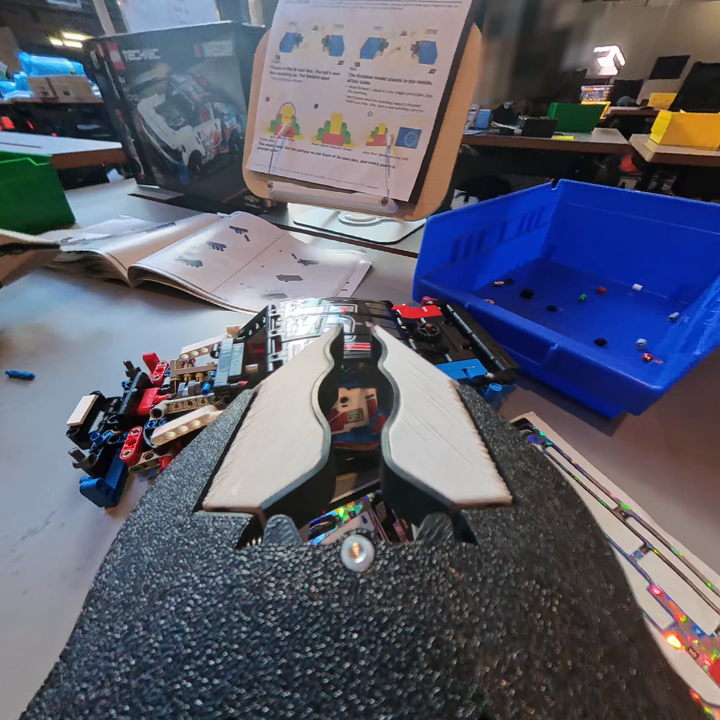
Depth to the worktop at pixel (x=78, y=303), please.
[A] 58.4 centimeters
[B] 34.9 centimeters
B
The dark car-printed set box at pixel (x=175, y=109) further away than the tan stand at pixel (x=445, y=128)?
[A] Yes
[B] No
A
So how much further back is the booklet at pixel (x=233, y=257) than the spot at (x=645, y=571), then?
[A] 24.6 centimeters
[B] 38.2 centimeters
A
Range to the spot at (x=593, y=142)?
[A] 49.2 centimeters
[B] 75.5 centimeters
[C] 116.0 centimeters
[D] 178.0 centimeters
C
